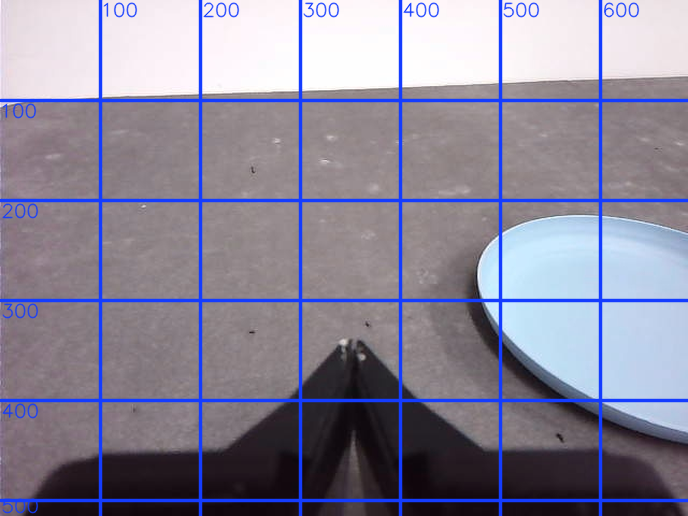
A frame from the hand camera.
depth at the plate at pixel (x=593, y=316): 31.8 cm.
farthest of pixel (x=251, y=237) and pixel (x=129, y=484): Pixel (x=251, y=237).
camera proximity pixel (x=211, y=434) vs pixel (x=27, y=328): Pixel (x=211, y=434).
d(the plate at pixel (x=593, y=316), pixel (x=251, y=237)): 26.0 cm.
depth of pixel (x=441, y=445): 8.0 cm.
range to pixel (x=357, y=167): 52.2 cm.
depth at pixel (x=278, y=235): 40.4 cm.
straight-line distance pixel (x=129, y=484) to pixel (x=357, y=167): 48.6 cm.
